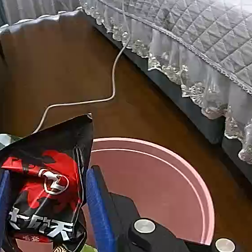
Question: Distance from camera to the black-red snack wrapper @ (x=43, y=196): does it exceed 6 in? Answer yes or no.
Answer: no

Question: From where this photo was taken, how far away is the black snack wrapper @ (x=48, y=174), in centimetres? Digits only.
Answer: 11.2

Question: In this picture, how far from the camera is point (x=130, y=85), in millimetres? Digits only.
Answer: 1061

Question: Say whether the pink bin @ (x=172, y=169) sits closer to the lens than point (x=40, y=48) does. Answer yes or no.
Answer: yes

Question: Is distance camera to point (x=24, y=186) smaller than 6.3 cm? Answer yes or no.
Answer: no

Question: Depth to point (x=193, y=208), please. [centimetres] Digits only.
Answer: 32.8

